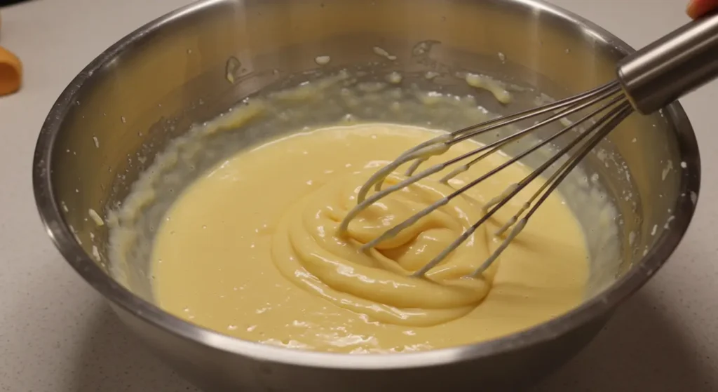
Seen from the camera, the spot at pixel column 302, row 278 lies at a depth of thirty-seven centimetres.
The distance between the lens and the pale yellow batter at pixel column 342, row 289 is thirty-six centimetres.
In camera coordinates, the spot at pixel column 218, row 226 has a depth of forty-one centimetres.
